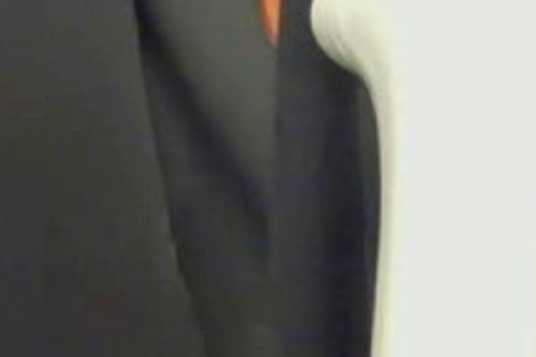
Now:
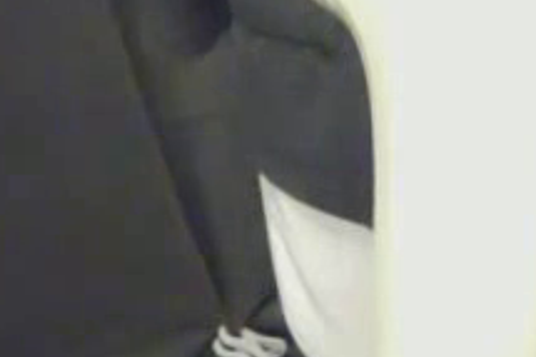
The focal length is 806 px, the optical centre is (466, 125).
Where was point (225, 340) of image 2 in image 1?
out of view
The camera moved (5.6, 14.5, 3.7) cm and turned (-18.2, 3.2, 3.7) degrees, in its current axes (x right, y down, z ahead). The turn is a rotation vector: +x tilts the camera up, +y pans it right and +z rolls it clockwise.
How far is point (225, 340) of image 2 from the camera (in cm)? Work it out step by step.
Match in image 1: out of view, so can't triangulate
Depth by eye: about 139.4 cm
